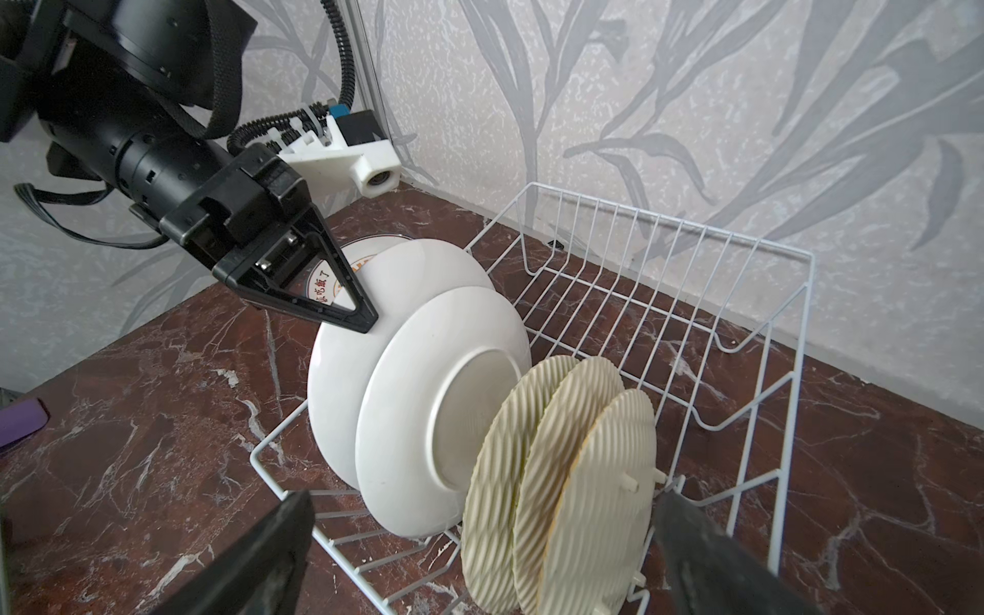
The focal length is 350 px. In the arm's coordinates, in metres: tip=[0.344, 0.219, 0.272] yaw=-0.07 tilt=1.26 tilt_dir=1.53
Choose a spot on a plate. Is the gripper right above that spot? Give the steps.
Plate: pixel (592, 383)
Going straight down, the gripper lands at: (504, 593)
Error right in the picture: about 0.062 m
Error up in the picture: about 0.097 m
Picture right, in the arm's axes = (cos(yaw), sin(yaw)) = (cos(-0.07), sin(-0.07)) = (0.998, -0.070)
Picture up, in the arm's axes = (-sin(yaw), cos(yaw)) = (0.070, 0.998)
Move = error right * picture right + error up * picture up = 0.062 * (0.998, -0.070) + 0.097 * (0.070, 0.998) = (0.069, 0.092) m
New position = tip + move = (0.344, 0.219) + (0.069, 0.092) = (0.413, 0.311) m
Distance to move = sqrt(0.069^2 + 0.092^2) = 0.115 m
Lined up (within 0.02 m)? 0.115 >= 0.02, so no
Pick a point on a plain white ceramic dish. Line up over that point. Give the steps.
Plain white ceramic dish: pixel (452, 366)
Going straight down, the gripper lands at: (504, 593)
Error right in the picture: about -0.032 m
Error up in the picture: about 0.121 m
Picture right, in the arm's axes = (cos(yaw), sin(yaw)) = (cos(-0.07), sin(-0.07)) = (0.998, -0.070)
Picture up, in the arm's axes = (-sin(yaw), cos(yaw)) = (0.070, 0.998)
Move = error right * picture right + error up * picture up = -0.032 * (0.998, -0.070) + 0.121 * (0.070, 0.998) = (-0.023, 0.123) m
New position = tip + move = (0.344, 0.219) + (-0.023, 0.123) = (0.321, 0.342) m
Distance to move = sqrt((-0.023)^2 + 0.123^2) = 0.125 m
Already lined up (within 0.02 m)? 0.125 >= 0.02, so no
